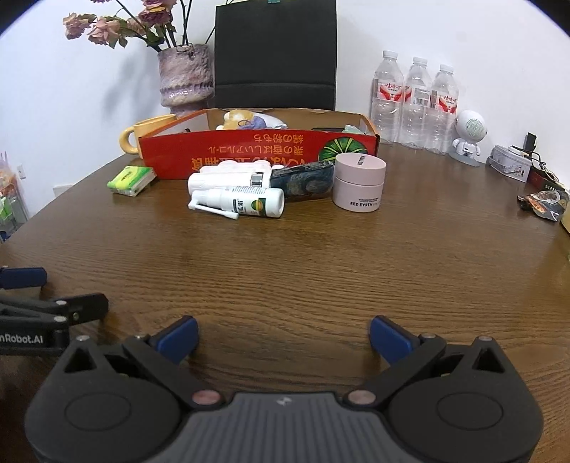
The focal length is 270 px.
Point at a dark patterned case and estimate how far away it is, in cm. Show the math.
Pixel: (303, 180)
Edge pixels: (272, 188), (332, 176)
Span in pixels = √((332 - 272)² + (188 - 176)²) = 61 px
Physical span ≈ 6.3 cm
Depth = focal length · physical span / span in pixels = 270 · 6.3 / 61 = 27.9 cm
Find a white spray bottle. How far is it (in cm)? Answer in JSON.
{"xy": [246, 202], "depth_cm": 24.3}
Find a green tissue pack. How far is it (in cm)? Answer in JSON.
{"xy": [132, 181], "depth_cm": 30.6}
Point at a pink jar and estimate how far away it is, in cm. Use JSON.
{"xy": [359, 182], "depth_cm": 24.6}
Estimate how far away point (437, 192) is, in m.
0.325
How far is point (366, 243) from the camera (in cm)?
22.5
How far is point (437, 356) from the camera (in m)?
0.072
